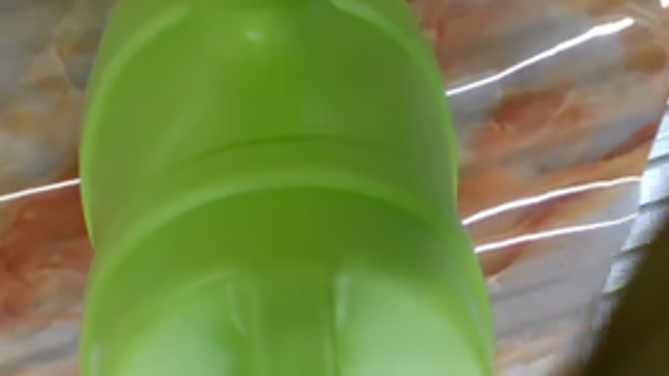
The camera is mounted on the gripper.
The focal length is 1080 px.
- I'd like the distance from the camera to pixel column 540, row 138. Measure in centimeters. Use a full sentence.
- Seen from the camera, pixel column 540, row 138 lies at a depth of 53.1 cm.
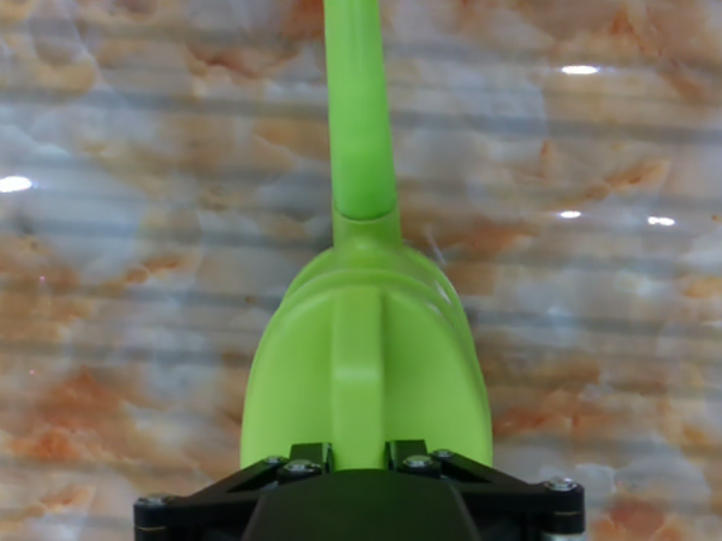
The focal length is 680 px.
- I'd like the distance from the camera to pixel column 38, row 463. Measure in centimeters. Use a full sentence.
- Seen from the camera, pixel column 38, row 463 lies at a depth of 46.3 cm.
